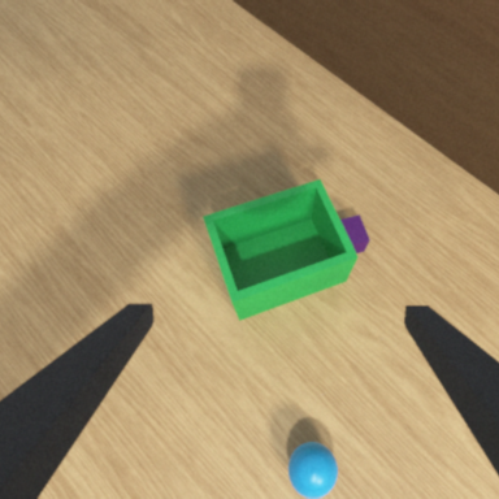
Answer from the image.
### State the lateral offset of the ball with respect to the gripper tips.
(A) left 2.4 centimeters
(B) right 2.4 centimeters
B

### In the wrist camera's image, what's the vertical gap between the ball and the gripper's pointing direction?
(A) down 20.8 centimeters
(B) up 20.8 centimeters
A

### Current distance from fingertips to the block?
(A) 83.3 centimeters
(B) 50.8 centimeters
(C) 31.0 centimeters
(D) 18.9 centimeters
C

### left or right to line up w/ the point at (300, 351)?
(A) left
(B) right
B

